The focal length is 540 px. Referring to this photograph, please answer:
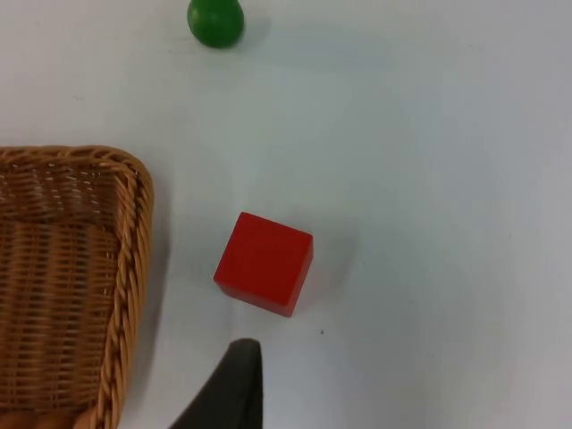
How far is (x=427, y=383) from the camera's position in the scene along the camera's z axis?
35.5 cm

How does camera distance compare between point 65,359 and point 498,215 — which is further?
point 498,215

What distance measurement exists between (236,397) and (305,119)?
0.35 metres

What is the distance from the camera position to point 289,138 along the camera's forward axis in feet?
1.38

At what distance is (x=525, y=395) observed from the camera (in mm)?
351

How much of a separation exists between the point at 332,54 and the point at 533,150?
0.565 ft

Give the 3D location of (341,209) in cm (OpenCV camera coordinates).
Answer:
(4.2, -1.5, 39.8)

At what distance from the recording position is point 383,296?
14.78 inches

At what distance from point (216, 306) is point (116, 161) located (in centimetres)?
11.8

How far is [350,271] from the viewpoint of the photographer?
1.254ft

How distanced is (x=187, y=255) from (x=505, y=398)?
0.763ft

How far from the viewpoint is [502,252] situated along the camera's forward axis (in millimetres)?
383

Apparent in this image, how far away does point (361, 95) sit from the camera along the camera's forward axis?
16.93 inches

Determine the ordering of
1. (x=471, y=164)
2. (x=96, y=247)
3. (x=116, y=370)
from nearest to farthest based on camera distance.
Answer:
(x=116, y=370) → (x=96, y=247) → (x=471, y=164)

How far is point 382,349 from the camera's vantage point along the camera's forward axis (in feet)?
1.19

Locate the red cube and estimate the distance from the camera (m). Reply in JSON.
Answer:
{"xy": [264, 263], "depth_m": 0.336}

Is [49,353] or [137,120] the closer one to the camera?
[49,353]

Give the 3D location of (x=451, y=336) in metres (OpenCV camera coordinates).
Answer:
(0.111, 0.071, 0.365)
